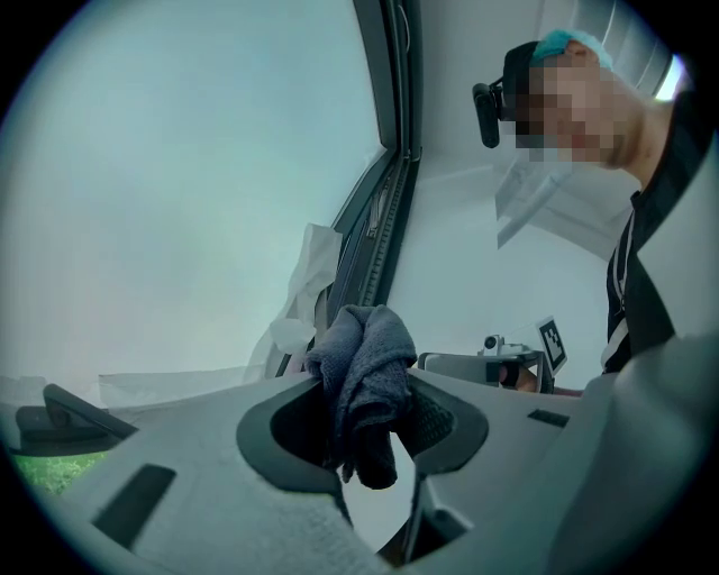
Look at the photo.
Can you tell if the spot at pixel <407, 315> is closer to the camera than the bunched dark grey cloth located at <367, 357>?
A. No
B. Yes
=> A. No
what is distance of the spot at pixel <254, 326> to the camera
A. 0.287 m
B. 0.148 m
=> A. 0.287 m
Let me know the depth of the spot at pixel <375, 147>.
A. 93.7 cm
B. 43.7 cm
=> B. 43.7 cm
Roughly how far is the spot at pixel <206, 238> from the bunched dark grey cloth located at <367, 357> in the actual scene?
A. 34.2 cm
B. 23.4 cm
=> B. 23.4 cm
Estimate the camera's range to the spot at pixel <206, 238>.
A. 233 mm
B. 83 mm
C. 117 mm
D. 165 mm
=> D. 165 mm
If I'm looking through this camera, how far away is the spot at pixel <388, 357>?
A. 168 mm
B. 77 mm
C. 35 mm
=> B. 77 mm
